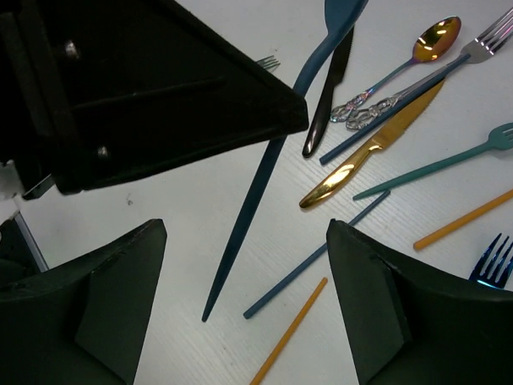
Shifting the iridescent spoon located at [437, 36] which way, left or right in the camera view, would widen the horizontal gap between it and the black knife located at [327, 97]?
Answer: right
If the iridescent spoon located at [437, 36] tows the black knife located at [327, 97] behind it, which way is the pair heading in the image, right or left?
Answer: right
